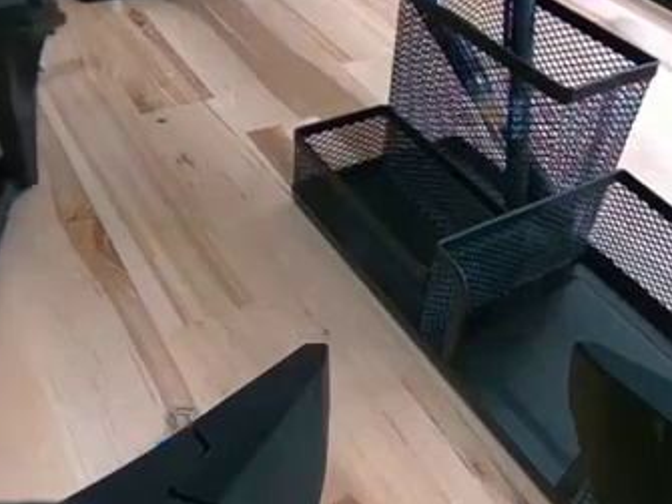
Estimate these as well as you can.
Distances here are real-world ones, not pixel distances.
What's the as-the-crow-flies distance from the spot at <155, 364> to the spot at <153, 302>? 1.2 in
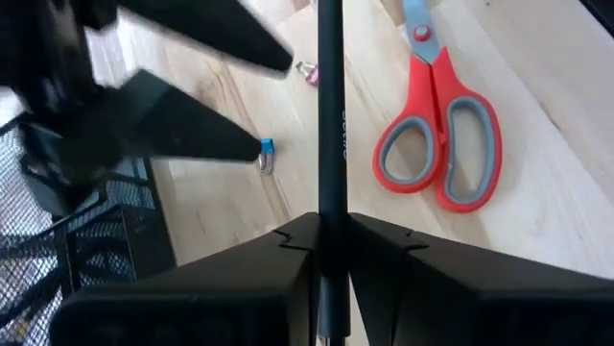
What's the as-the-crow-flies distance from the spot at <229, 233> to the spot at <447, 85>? 7.1 in
